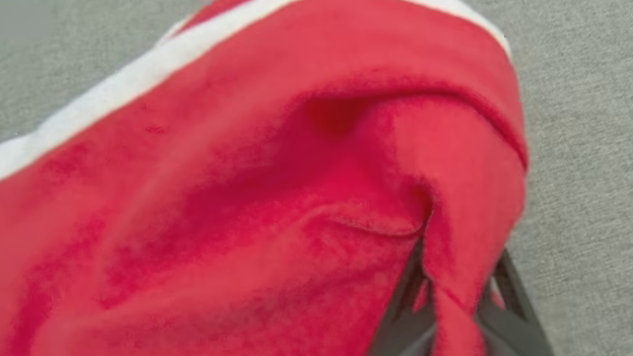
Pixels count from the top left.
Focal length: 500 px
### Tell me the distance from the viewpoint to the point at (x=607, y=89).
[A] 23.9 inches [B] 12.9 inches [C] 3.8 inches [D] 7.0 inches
D

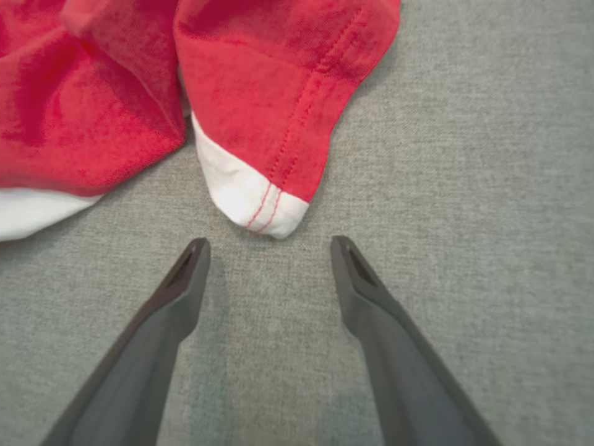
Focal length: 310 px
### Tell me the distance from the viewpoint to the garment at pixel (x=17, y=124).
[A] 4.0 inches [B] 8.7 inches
A

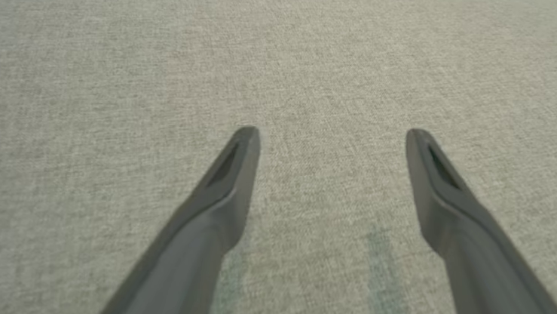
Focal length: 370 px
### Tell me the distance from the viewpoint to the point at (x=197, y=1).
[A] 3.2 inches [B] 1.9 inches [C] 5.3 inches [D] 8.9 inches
D

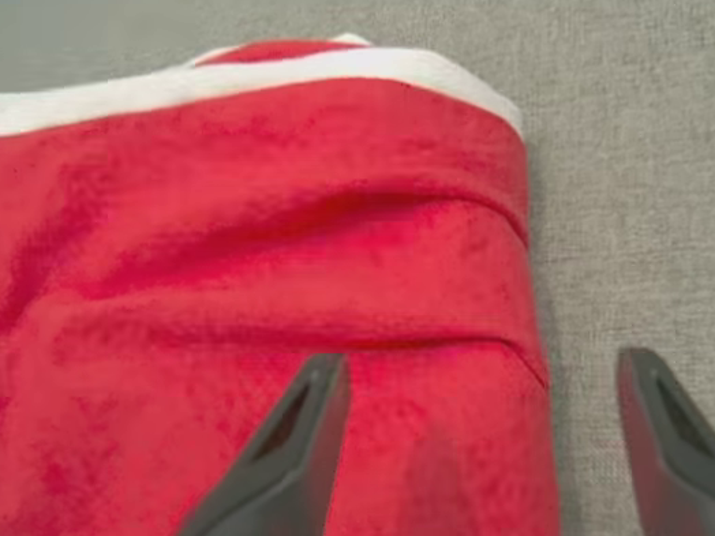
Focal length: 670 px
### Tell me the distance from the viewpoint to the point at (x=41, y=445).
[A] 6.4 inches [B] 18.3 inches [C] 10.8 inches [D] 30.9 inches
A

